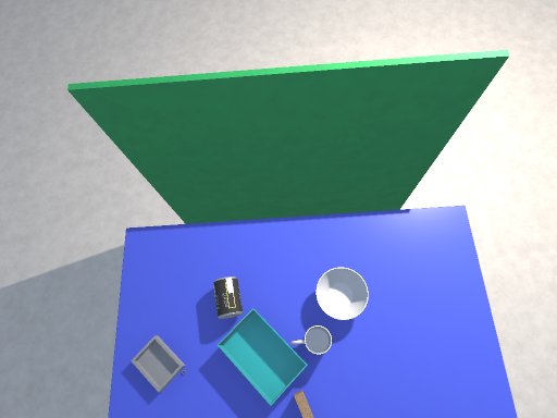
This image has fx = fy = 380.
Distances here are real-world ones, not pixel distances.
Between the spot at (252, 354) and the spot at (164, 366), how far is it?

258 millimetres

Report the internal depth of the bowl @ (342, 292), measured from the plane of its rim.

54 millimetres

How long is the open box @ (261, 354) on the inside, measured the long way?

210 millimetres

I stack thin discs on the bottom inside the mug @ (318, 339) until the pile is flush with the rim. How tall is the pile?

72 millimetres

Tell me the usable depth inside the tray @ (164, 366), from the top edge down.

22 millimetres

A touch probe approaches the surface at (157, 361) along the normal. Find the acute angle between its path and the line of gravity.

0°

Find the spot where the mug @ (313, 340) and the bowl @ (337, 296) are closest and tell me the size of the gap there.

37 millimetres

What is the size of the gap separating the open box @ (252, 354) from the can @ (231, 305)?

15 millimetres

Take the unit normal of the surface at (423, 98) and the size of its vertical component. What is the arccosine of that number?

90°

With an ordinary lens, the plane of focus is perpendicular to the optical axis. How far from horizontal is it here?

21°

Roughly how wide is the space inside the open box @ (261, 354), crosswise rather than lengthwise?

135 millimetres

